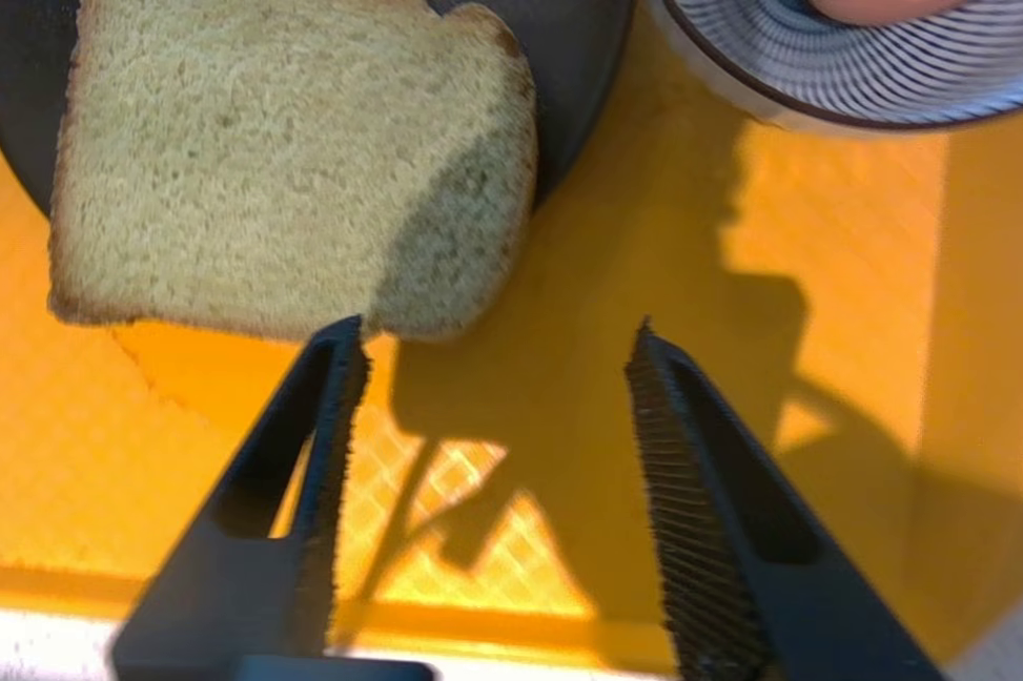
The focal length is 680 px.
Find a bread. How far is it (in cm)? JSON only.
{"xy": [295, 164], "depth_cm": 18.7}
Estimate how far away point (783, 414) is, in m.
0.207
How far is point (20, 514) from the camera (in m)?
0.249
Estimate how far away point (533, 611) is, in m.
0.225
